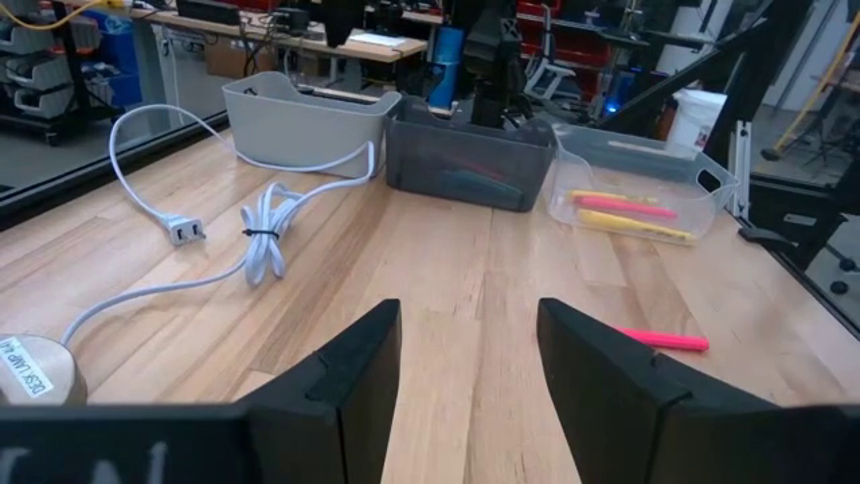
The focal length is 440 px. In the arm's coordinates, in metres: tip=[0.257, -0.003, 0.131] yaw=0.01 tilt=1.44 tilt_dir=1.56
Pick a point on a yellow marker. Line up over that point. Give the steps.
Yellow marker: at (608, 221)
Where the gripper would land: below the image
Gap right in the image ≈ 0.212 m
Gap up in the image ≈ 0.372 m
Image right, in the arm's axes = (cos(yaw), sin(yaw)) = (cos(0.01), sin(0.01)) = (1.000, 0.010)
Image up, in the arm's axes = (-sin(yaw), cos(yaw)) = (-0.010, 1.000)
Move = gap right × image right + gap up × image up = 0.212 × (1.000, 0.010) + 0.372 × (-0.010, 1.000) = (0.208, 0.374) m
Goal = tip + move = (0.257, -0.003) + (0.208, 0.374) = (0.465, 0.371) m
Distance to move = √(0.208² + 0.374²) = 0.428 m
Lined up before the move (within 0.02 m)? 0.428 ≥ 0.02, so no
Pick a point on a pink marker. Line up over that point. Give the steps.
Pink marker: at (688, 344)
Where the gripper would land: below the image
Gap right in the image ≈ 0.211 m
Gap up in the image ≈ 0.174 m
Image right, in the arm's axes = (cos(yaw), sin(yaw)) = (cos(0.01), sin(0.01)) = (1.000, 0.010)
Image up, in the arm's axes = (-sin(yaw), cos(yaw)) = (-0.010, 1.000)
Move = gap right × image right + gap up × image up = 0.211 × (1.000, 0.010) + 0.174 × (-0.010, 1.000) = (0.209, 0.176) m
Goal = tip + move = (0.257, -0.003) + (0.209, 0.176) = (0.466, 0.173) m
Distance to move = √(0.209² + 0.176²) = 0.273 m
Lined up before the move (within 0.02 m)? 0.273 ≥ 0.02, so no
